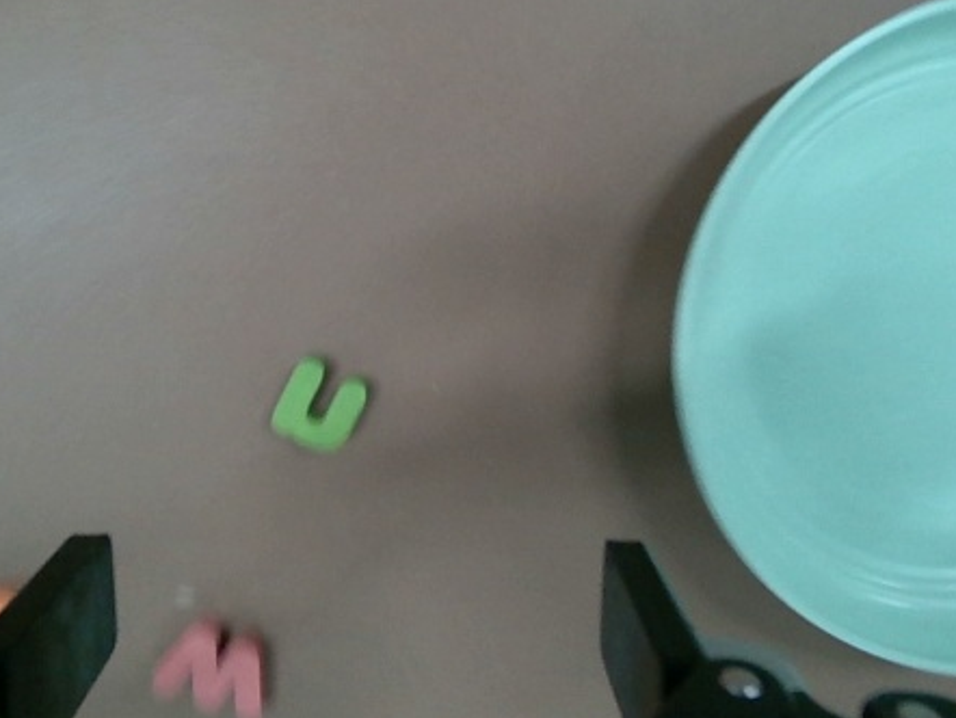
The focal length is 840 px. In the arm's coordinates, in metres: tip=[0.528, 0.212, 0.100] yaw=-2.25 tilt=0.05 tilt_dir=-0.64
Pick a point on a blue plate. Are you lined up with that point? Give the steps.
Blue plate: at (894, 316)
Spot straight below the gripper: (383, 430)
Error right in the picture ≈ 0.155 m
Error up in the picture ≈ 0.034 m
Picture right, in the arm's axes = (cos(yaw), sin(yaw)) = (cos(-2.25), sin(-2.25)) = (-0.628, -0.778)
Picture up, in the arm's axes = (-sin(yaw), cos(yaw)) = (0.778, -0.628)
Move = error right × picture right + error up × picture up = 0.155 × (-0.628, -0.778) + 0.034 × (0.778, -0.628) = (-0.071, -0.142) m
Goal = tip + move = (0.528, 0.212) + (-0.071, -0.142) = (0.457, 0.070) m
Distance to move = √((-0.071)² + (-0.142)²) = 0.159 m
Lined up (within 0.02 m)? 0.159 ≥ 0.02, so no
